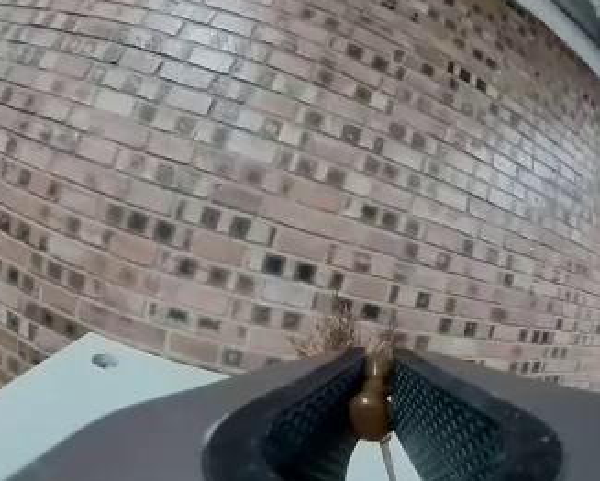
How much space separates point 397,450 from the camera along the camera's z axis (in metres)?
0.457

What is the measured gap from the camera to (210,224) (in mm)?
636

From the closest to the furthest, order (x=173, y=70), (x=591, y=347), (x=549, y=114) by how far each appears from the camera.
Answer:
(x=173, y=70) < (x=549, y=114) < (x=591, y=347)

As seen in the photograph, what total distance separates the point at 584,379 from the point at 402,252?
121.9 cm

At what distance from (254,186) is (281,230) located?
119 mm

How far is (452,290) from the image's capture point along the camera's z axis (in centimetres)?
70.0

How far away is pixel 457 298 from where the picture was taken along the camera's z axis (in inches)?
27.71

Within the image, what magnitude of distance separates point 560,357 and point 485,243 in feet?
2.240

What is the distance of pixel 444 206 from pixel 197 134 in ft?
2.174

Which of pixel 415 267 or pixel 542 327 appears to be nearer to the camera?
pixel 415 267

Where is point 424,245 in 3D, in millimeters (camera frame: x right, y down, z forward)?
(331, 15, 688)

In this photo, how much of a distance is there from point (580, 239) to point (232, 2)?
4.886 ft

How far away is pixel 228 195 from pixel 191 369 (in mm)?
409

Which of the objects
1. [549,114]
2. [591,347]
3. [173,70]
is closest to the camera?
[173,70]

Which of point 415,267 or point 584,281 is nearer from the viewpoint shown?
point 415,267

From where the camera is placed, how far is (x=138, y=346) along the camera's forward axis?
0.628 m

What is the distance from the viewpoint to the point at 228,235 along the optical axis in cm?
64.1

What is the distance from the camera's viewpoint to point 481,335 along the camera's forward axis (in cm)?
71.6

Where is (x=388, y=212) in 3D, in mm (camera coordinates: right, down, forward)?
(222, -72, 674)

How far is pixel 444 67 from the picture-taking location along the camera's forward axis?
67.8 centimetres

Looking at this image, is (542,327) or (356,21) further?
(542,327)

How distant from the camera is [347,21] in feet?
2.117

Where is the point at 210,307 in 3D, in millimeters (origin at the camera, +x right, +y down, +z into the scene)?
(-208, 153, 642)
